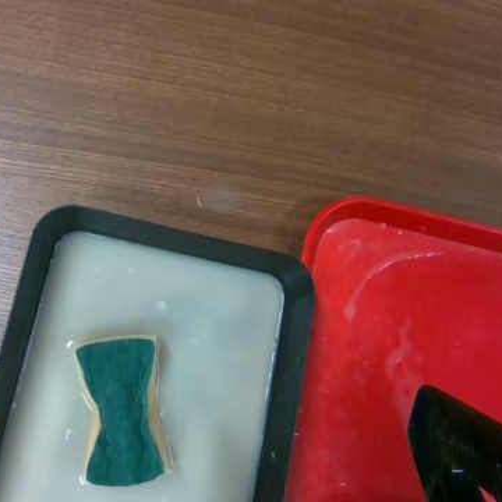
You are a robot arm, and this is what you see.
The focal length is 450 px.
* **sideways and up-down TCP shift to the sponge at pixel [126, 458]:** Left 3.5 cm, then down 16.3 cm
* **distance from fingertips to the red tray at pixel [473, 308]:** 33.9 cm
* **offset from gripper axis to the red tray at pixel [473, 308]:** Right 22.4 cm, then down 12.1 cm
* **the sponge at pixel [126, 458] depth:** 27.7 cm
